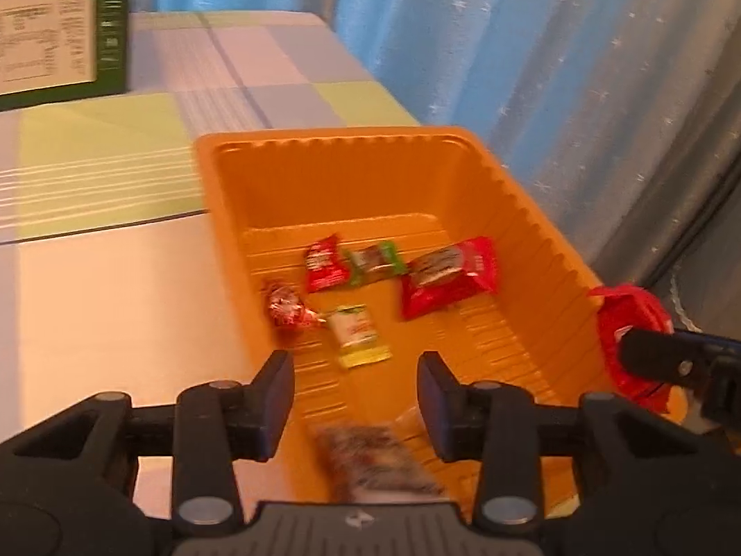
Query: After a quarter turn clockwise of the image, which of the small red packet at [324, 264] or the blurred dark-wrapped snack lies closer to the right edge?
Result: the small red packet
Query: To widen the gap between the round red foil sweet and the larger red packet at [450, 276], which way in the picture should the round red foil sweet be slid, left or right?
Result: left
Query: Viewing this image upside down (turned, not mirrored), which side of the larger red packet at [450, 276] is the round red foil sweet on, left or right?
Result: right
